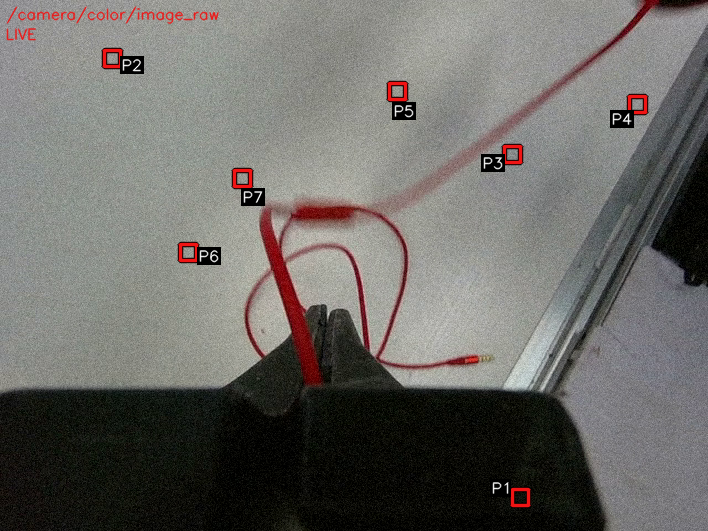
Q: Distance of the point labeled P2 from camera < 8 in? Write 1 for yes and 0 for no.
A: 0
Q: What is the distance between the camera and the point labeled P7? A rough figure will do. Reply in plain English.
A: It's roughly 15 in from the lens.
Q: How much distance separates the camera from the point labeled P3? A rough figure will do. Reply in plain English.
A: 16 in.
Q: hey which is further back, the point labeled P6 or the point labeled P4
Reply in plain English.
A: The point labeled P4 is the more distant one.
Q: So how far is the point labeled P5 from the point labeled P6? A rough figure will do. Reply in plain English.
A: Roughly 9 in.
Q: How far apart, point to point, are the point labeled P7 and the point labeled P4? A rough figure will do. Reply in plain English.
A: Around 15 in.
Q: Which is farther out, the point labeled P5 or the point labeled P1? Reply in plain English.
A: Looks like the point labeled P5.
